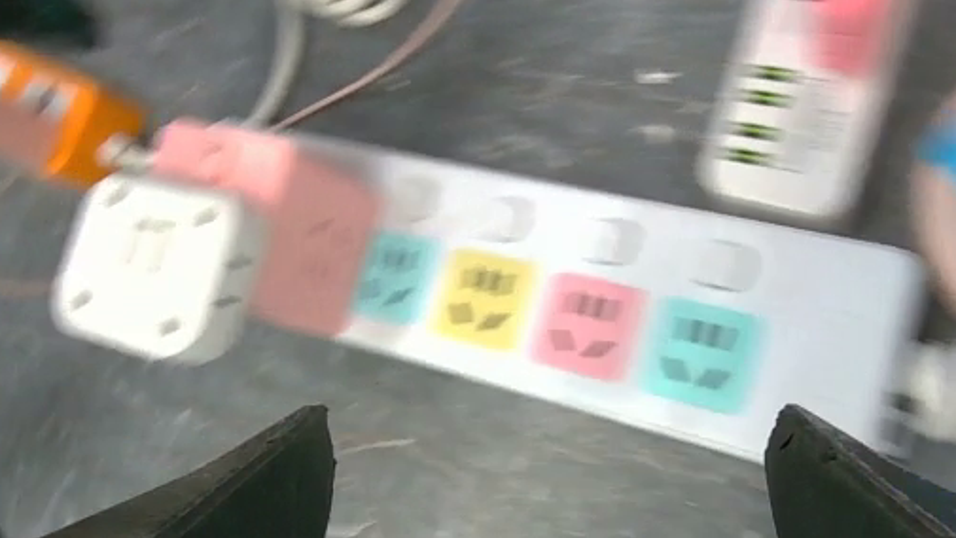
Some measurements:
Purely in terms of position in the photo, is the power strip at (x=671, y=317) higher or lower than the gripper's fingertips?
higher
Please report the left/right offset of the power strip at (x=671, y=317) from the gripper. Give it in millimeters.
40 to the right
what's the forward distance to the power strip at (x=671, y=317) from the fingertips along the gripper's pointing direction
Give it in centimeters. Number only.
9.9
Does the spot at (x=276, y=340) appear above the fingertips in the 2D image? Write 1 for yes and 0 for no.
1
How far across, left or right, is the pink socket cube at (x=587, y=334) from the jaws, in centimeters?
1.2 to the right
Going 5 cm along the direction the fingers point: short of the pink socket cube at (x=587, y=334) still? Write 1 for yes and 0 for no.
1
